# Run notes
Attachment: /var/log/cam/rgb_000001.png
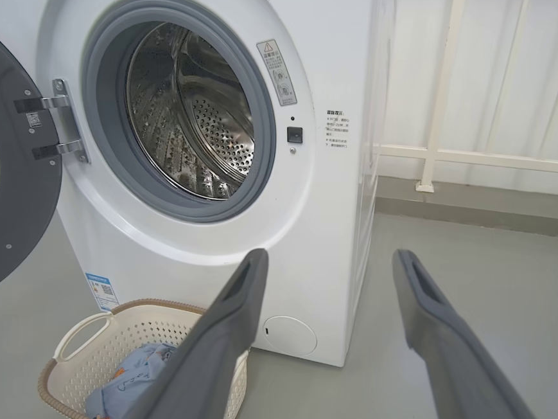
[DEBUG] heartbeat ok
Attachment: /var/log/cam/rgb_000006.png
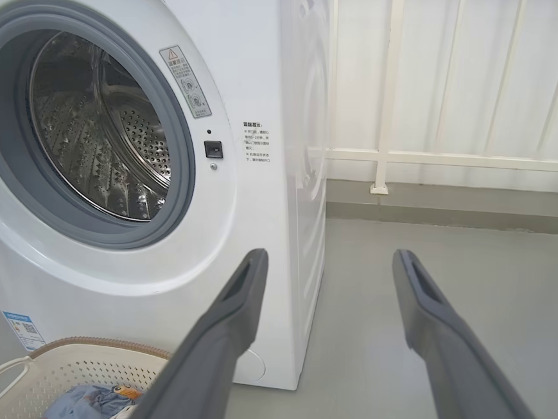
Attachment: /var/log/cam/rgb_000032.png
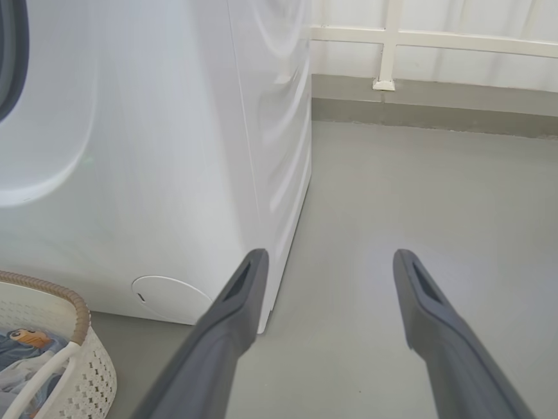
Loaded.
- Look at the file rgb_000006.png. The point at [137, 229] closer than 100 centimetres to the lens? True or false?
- True.
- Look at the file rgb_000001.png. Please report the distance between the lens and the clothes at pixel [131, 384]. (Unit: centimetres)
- 53.5 centimetres.
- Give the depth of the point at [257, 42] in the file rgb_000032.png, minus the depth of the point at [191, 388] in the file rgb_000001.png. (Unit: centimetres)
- 21.0 centimetres.
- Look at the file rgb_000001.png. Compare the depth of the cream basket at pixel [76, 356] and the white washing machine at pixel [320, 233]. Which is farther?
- The cream basket.
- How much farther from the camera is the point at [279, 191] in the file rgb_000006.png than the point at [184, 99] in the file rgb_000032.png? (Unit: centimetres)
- 16.7 centimetres.
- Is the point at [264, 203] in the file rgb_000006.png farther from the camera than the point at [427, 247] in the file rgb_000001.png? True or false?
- False.
